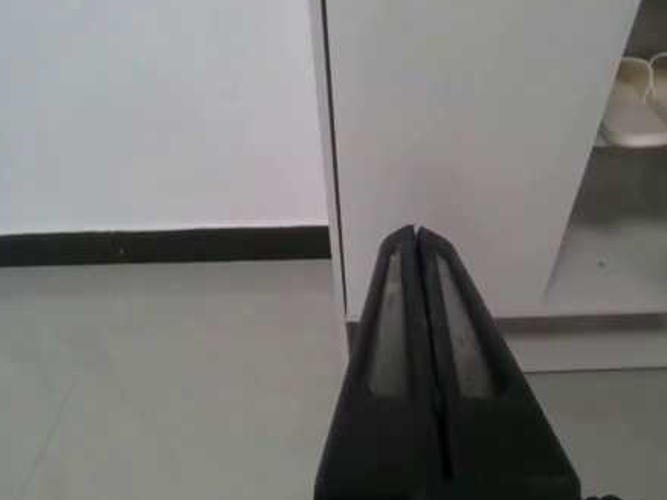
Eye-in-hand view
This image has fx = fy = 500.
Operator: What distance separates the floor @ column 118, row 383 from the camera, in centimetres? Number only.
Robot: 80.9
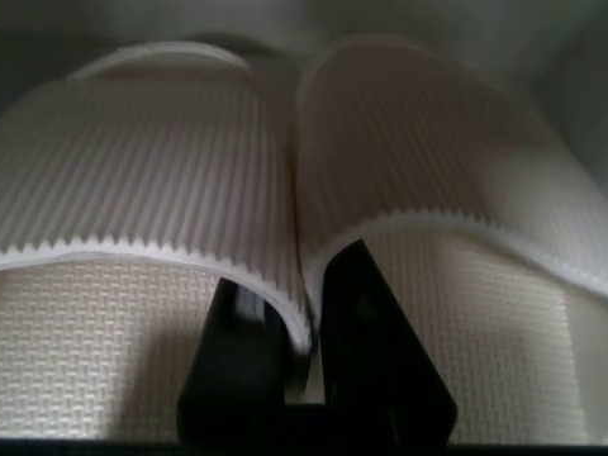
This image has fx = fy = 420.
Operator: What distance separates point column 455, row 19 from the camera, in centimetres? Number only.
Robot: 18.6
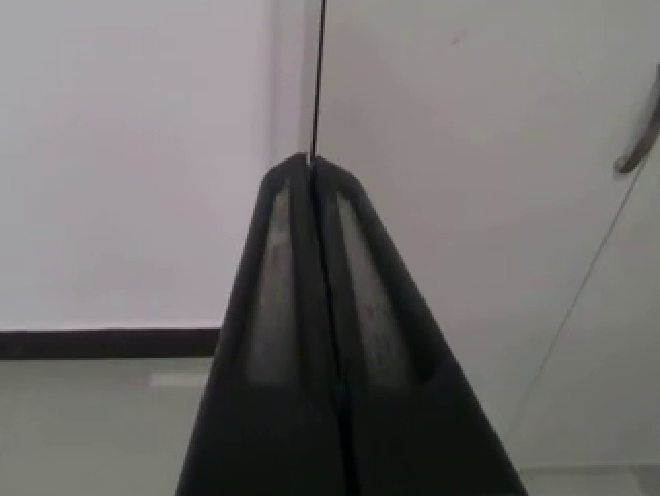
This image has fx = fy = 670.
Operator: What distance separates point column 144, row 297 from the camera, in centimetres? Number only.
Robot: 105.6
